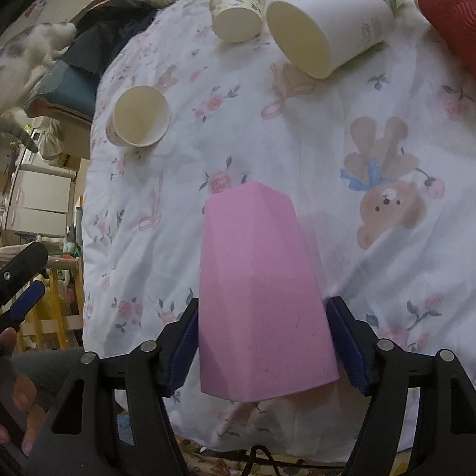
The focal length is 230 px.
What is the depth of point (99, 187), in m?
0.26
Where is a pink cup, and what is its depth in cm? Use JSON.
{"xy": [260, 293], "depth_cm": 8.7}
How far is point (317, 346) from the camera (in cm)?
8.4
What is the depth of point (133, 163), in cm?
23.0
